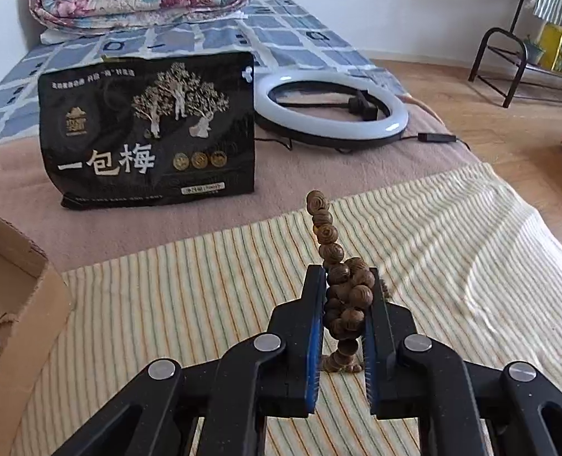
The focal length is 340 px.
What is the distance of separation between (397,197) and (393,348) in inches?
13.18

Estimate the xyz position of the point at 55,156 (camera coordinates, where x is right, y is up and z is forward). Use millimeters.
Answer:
(-242, 65, 297)

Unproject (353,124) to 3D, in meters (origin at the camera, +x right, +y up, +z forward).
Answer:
(0.092, 0.134, 0.423)

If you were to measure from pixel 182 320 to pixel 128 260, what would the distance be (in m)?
0.08

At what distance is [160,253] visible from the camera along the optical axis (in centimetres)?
30.8

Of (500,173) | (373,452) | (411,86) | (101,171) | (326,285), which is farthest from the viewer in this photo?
(411,86)

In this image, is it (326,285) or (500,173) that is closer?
(326,285)

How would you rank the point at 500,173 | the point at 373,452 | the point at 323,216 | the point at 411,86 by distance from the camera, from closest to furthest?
the point at 323,216 < the point at 373,452 < the point at 500,173 < the point at 411,86

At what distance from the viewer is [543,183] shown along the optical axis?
1003mm

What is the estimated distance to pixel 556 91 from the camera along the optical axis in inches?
72.52

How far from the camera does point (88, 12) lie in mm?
745

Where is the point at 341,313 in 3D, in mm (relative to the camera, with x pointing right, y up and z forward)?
(18, -27, 103)

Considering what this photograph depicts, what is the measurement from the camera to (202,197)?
0.37 m

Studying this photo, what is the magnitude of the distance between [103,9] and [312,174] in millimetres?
881

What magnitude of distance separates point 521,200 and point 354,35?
1.51 metres

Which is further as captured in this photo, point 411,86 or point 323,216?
point 411,86

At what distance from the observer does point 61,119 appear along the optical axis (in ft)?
0.94

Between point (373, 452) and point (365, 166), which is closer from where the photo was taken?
point (373, 452)

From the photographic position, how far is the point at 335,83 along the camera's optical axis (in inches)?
22.61

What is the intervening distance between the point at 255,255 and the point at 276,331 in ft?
0.75

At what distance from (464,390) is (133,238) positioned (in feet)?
1.07

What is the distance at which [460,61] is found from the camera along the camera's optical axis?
177.6cm

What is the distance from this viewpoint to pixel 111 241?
0.32 metres
